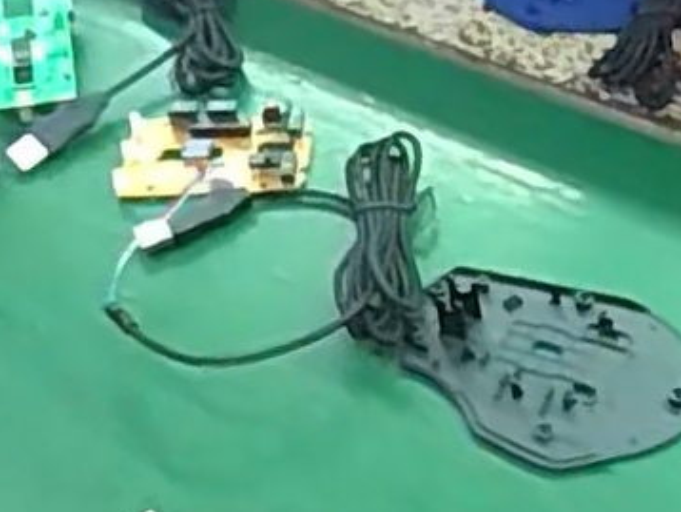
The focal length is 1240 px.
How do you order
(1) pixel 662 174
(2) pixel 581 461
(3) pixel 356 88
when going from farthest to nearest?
(3) pixel 356 88 → (1) pixel 662 174 → (2) pixel 581 461

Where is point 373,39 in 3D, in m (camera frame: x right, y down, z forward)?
(0.016, -0.102, 0.584)

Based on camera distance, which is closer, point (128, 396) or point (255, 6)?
point (128, 396)

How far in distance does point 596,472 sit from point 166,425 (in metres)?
0.15

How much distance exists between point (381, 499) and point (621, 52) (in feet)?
0.78

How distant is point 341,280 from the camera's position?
0.47m

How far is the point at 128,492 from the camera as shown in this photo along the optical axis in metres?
0.43

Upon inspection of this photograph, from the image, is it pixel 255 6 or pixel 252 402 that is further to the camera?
pixel 255 6

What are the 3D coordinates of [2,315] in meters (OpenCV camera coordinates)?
(-0.128, 0.022, 0.498)

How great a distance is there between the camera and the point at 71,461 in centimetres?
44.5

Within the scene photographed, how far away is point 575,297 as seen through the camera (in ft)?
1.53

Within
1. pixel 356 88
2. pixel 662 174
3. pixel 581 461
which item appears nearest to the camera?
pixel 581 461

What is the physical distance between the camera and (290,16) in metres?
0.61

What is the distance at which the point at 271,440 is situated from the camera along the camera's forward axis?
44.5cm

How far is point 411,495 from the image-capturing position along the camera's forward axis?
42.4cm

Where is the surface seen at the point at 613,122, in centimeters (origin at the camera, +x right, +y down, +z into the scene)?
(11.7, -5.7, 52.6)

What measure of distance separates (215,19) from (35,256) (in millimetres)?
145

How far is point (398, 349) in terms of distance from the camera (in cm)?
45.8

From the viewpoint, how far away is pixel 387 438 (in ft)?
1.44

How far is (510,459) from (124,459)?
13.3 centimetres

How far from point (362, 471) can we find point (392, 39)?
0.759ft

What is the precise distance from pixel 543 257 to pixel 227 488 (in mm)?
147
